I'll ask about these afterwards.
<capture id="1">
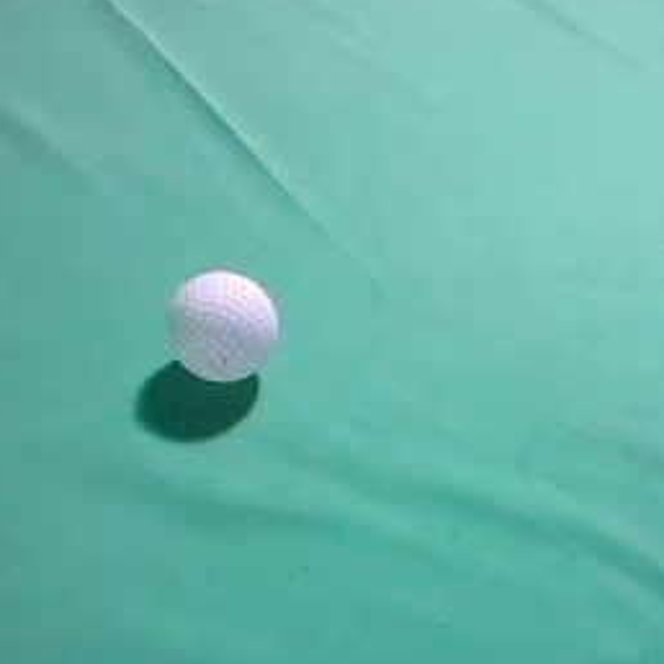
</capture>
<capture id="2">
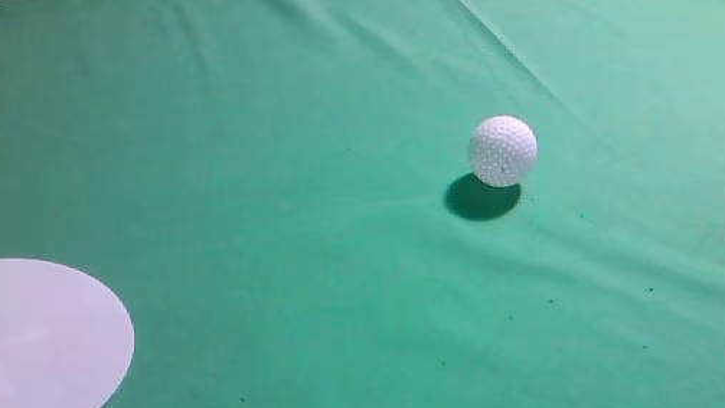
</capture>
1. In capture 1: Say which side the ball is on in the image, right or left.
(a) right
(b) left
b
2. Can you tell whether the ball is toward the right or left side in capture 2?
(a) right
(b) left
a
